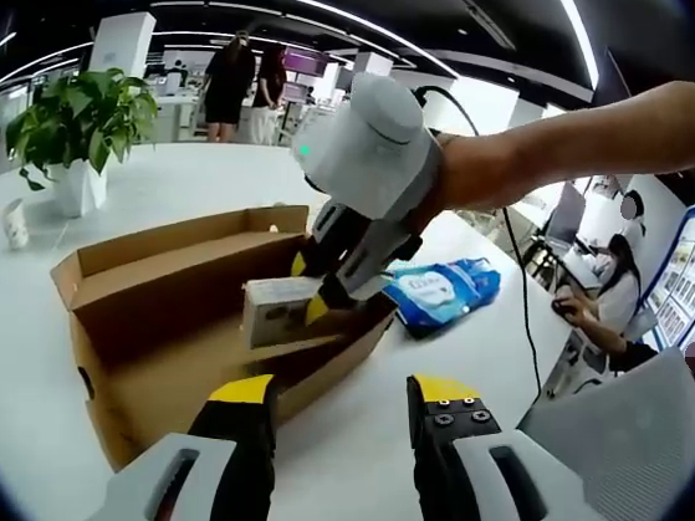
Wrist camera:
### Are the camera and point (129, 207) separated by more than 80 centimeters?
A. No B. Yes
A

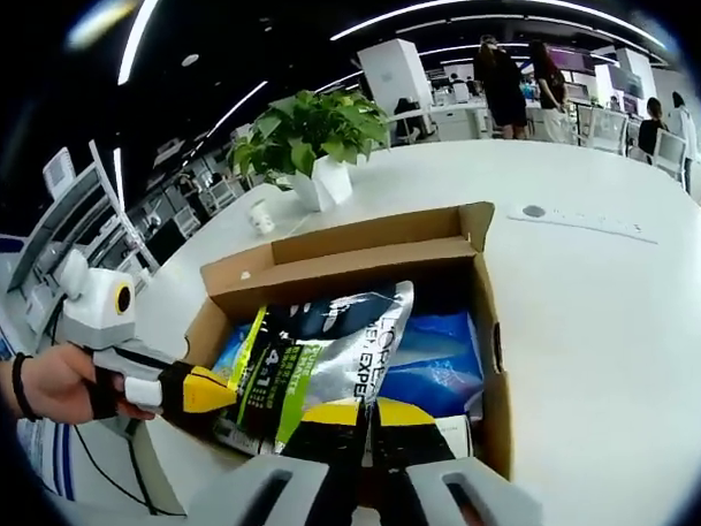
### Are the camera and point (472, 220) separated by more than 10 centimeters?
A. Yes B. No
A

